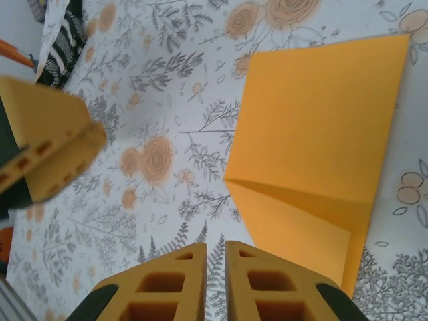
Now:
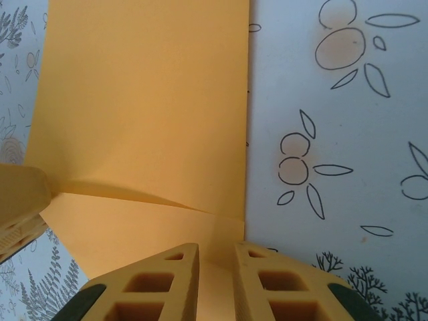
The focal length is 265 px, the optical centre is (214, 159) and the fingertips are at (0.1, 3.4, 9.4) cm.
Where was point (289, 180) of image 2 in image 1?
[404, 200]
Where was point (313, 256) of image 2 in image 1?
[416, 251]
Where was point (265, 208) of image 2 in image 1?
[384, 215]
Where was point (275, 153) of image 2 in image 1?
[396, 182]
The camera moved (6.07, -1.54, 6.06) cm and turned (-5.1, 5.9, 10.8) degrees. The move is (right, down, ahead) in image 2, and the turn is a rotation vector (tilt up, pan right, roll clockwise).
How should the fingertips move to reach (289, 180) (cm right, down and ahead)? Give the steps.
Same point in image 1: (404, 200)
Lens distortion: small
Without the rotation = (404, 200) rotated by (5.1, -5.9, -10.8) degrees = (367, 143)
Disparity in x = 367 - 289 = 78 px
Pixels from centre = 367 - 214 = 153 px
Depth = (focal length × move right - pixels from centre × move ahead) / disparity = (265 × 6.07 - 153 × 6.06) / 78 = (1608.55 - 927.18) / 78 = 681.37 / 78 = 8.7 cm
Right of the camera = (x - centre x) × depth / focal length = (289 - 214) × 8.7 / 265 = 2.5 cm
Down from the camera = (y - centre y) × depth / focal length = (180 - 159) × 8.7 / 265 = 0.7 cm
Offset = (right, down, depth) - fingertips = (2.5, 0.7, 8.7) - (0.1, 3.4, 9.4) = (2.4, -2.7, -0.7) cm
Between the fingers? no
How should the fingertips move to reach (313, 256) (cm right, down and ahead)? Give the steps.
Same point in image 1: (416, 251)
Lens distortion: small
Without the rotation = (416, 251) rotated by (5.1, -5.9, -10.8) degrees = (383, 187)
Disparity in x = 383 - 313 = 70 px
Pixels from centre = 383 - 214 = 169 px
Depth = (focal length × move right - pixels from centre × move ahead) / disparity = (265 × 6.07 - 169 × 6.06) / 70 = (1608.55 - 1024.14) / 70 = 584.41 / 70 = 8.3 cm
Right of the camera = (x - centre x) × depth / focal length = (313 - 214) × 8.3 / 265 = 3.1 cm
Down from the camera = (y - centre y) × depth / focal length = (256 - 159) × 8.3 / 265 = 3.0 cm
Offset = (right, down, depth) - fingertips = (3.1, 3.0, 8.3) - (0.1, 3.4, 9.4) = (3.0, -0.4, -1.1) cm
Between the fingers? maybe
